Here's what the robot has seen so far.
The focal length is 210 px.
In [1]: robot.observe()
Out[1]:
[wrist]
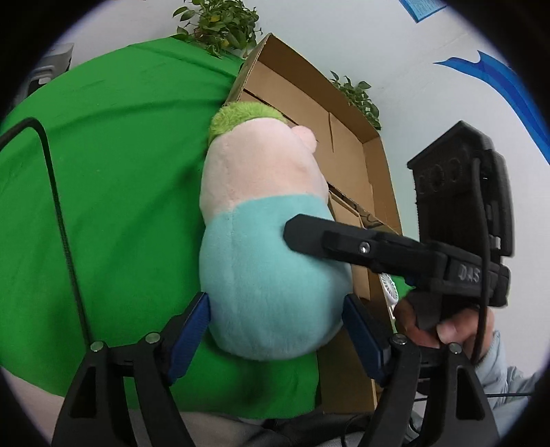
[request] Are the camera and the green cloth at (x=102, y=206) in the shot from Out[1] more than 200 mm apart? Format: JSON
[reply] {"value": false}
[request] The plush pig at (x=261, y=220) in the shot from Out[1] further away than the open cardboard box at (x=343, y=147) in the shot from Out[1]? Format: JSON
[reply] {"value": false}
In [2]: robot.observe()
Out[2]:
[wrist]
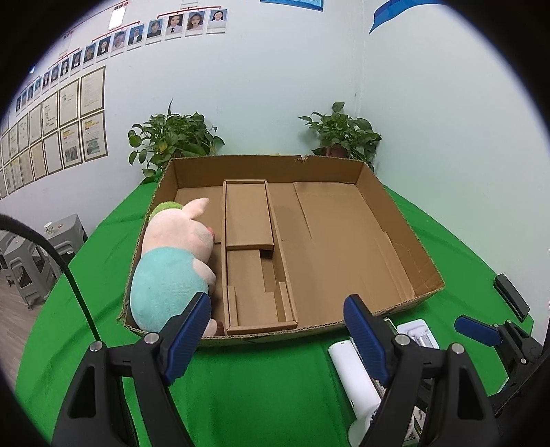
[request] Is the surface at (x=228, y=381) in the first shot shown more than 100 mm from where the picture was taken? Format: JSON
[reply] {"value": true}
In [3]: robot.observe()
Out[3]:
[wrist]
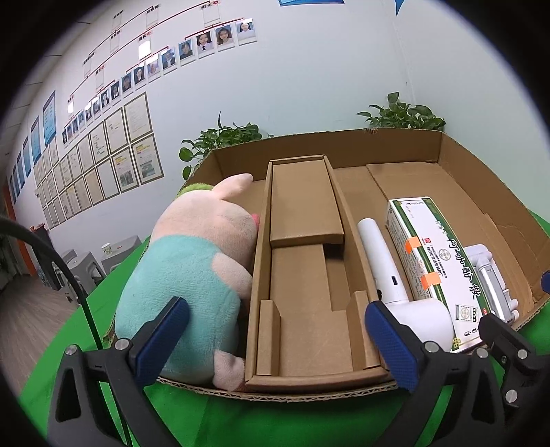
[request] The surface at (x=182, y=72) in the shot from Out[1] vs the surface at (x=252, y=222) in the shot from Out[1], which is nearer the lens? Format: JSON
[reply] {"value": "surface at (x=252, y=222) in the shot from Out[1]"}
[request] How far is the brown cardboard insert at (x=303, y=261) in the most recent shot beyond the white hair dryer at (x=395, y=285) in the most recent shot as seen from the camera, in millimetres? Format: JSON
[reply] {"value_mm": 42}
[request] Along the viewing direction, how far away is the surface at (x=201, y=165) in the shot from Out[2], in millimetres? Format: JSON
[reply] {"value_mm": 415}
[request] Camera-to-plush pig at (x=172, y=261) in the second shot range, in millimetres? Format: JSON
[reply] {"value_mm": 210}
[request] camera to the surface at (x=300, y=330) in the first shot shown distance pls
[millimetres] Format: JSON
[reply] {"value_mm": 101}
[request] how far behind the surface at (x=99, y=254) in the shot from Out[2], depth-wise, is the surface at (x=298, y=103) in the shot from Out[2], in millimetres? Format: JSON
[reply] {"value_mm": 700}
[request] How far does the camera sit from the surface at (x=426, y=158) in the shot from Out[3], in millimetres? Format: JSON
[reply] {"value_mm": 322}
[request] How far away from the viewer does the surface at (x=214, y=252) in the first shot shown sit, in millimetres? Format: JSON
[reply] {"value_mm": 115}
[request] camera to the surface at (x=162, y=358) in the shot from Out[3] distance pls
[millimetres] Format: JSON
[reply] {"value_mm": 73}
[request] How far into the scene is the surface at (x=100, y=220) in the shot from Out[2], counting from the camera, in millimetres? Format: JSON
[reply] {"value_mm": 1200}
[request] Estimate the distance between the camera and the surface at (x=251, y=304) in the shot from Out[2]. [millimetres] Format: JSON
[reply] {"value_mm": 260}
